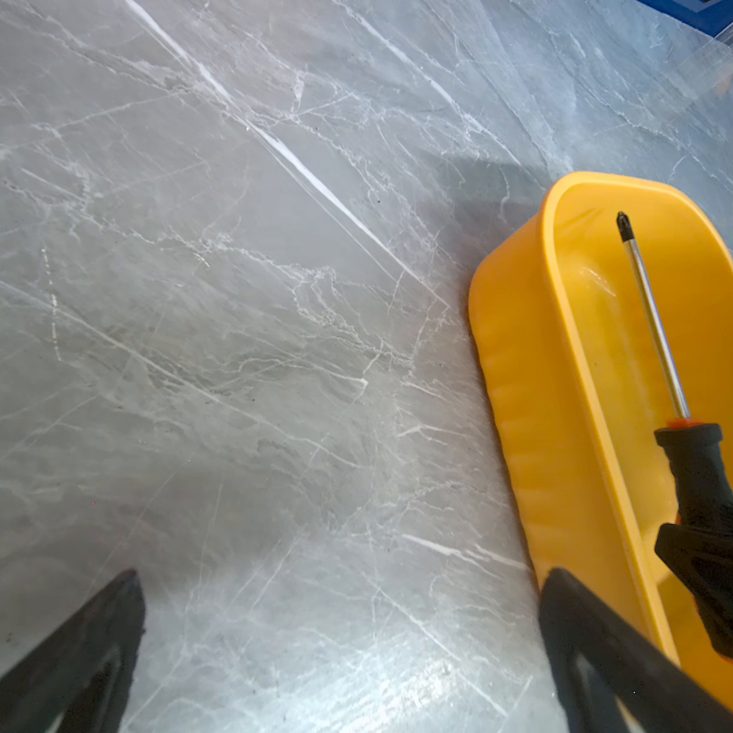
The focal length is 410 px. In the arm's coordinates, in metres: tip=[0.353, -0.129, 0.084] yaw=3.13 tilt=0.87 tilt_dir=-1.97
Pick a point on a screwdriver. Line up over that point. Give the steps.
Screwdriver: at (708, 510)
Going straight down, the gripper lands at: (267, 561)
Offset right in the picture ≈ 0.186 m
Offset up in the picture ≈ 0.015 m
Picture right, in the arm's axes = (cos(yaw), sin(yaw)) = (cos(3.13), sin(3.13)) = (-1.000, 0.012)
Picture up, in the arm's axes = (-sin(yaw), cos(yaw)) = (-0.012, -1.000)
Move = offset right × picture right + offset up × picture up = 0.186 × (-1.000, 0.012) + 0.015 × (-0.012, -1.000) = (-0.186, -0.013) m
Goal = tip + move = (0.353, -0.129) + (-0.186, -0.013) = (0.167, -0.142) m
Length of the move = √((-0.186)² + (-0.013)²) = 0.186 m
Lined up to begin with (within 0.02 m)? 0.186 ≥ 0.02, so no
